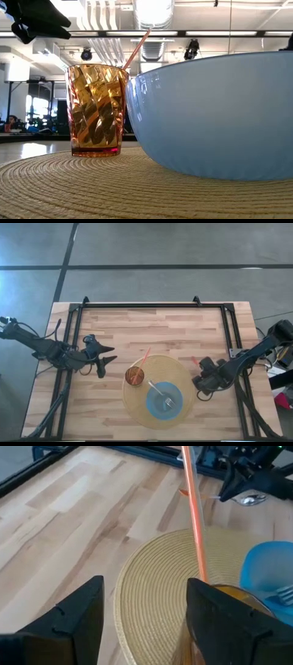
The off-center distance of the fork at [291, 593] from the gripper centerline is twenty-five centimetres right.
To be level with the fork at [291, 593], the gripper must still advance twenty-four centimetres.
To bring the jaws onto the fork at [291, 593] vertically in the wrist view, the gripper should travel fifteen centimetres down.
